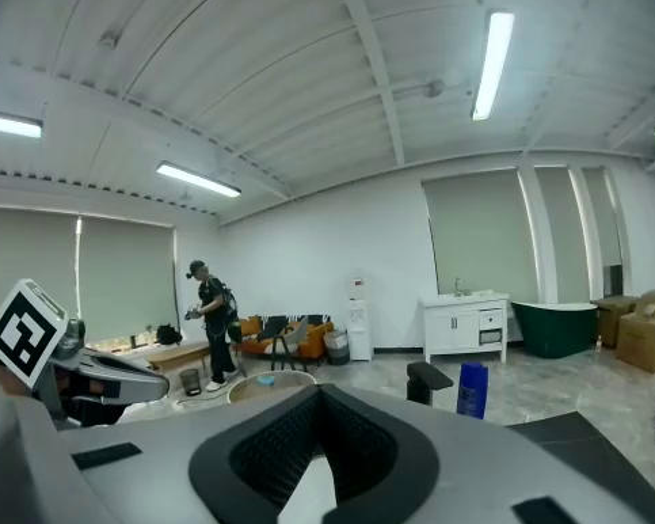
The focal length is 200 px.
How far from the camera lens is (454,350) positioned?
79.73 inches

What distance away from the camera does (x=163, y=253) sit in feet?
10.414

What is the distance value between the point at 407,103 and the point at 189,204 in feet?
12.670

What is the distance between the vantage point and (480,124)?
201.4cm

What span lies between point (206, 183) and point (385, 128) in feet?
7.458

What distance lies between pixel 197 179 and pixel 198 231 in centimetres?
202.0

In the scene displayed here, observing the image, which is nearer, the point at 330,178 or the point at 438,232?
the point at 438,232

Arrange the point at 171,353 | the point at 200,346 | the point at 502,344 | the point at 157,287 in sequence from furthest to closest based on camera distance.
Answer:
1. the point at 157,287
2. the point at 200,346
3. the point at 171,353
4. the point at 502,344

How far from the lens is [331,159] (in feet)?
9.326

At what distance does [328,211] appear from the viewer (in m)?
3.310

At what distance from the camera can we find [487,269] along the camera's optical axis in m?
2.399

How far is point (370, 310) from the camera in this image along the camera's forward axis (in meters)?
2.908

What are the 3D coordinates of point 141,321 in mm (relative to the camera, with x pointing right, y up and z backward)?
(-3118, -919, -2625)

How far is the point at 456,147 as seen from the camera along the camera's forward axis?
2448mm

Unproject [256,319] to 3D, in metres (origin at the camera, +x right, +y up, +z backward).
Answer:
(-1.294, -1.043, -3.532)

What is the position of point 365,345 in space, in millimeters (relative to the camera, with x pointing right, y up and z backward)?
(522, -1129, -2622)

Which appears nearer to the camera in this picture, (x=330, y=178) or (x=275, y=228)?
(x=330, y=178)

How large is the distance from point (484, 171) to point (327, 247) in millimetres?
2657

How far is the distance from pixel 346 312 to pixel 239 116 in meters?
2.671

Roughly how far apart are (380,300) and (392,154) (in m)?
2.148

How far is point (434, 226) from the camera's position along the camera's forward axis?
2720mm

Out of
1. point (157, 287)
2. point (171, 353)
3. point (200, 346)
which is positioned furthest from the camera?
point (157, 287)

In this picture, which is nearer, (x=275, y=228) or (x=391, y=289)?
(x=391, y=289)
